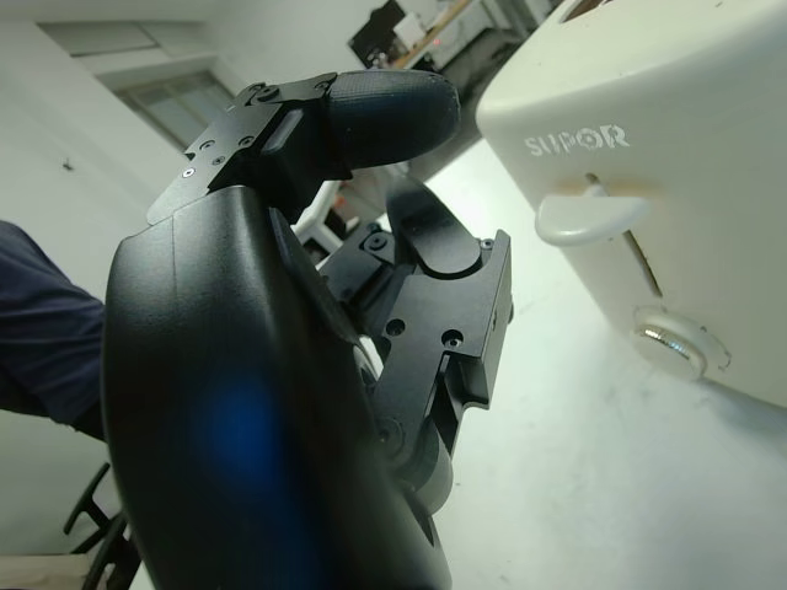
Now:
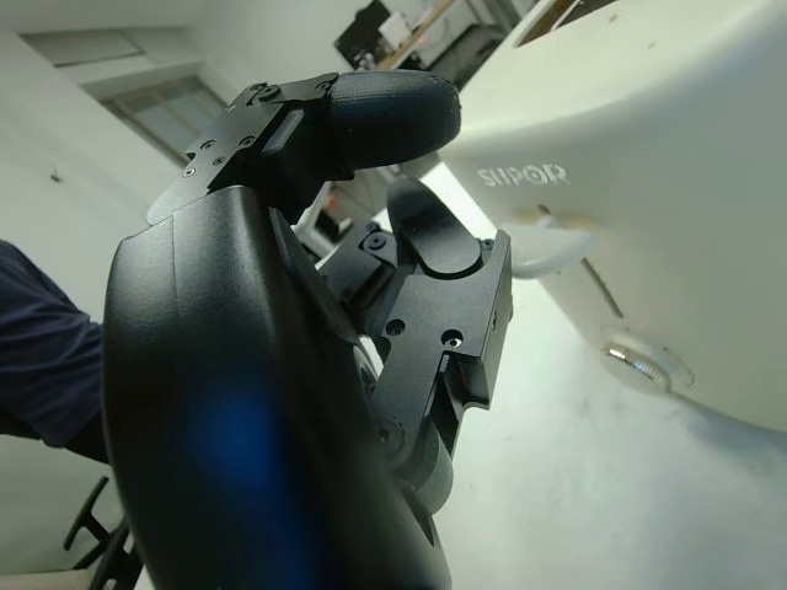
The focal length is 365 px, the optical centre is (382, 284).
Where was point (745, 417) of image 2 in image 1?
[779, 400]
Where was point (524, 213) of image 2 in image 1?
[570, 183]
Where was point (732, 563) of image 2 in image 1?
[763, 545]
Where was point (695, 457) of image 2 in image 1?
[725, 443]
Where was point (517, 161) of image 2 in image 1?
[571, 126]
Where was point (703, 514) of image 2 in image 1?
[734, 498]
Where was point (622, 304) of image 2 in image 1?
[663, 281]
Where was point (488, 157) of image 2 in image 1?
[538, 125]
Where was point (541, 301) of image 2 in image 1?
[563, 292]
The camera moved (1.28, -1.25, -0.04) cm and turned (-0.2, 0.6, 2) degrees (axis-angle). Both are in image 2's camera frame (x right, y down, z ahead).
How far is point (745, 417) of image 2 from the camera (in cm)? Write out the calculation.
Match in image 1: (779, 400)
Lens distortion: too large to triangulate
Depth: about 13.9 cm
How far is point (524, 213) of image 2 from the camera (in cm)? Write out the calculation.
Match in image 1: (570, 183)
Lens distortion: small
With the camera's turn undone = (570, 183) rotated by (0.2, -0.6, -2) degrees = (562, 176)
Shift in x = 562 - 524 = 38 px
Pixels from centre = 562 - 382 = 180 px
Depth = (focal length * move right - pixels from centre * move ahead) / shift = (365 * 1.28 - 180 * (-0.04)) / 38 = (467.2 - (-7.2)) / 38 = 474.4 / 38 = 12.5 cm
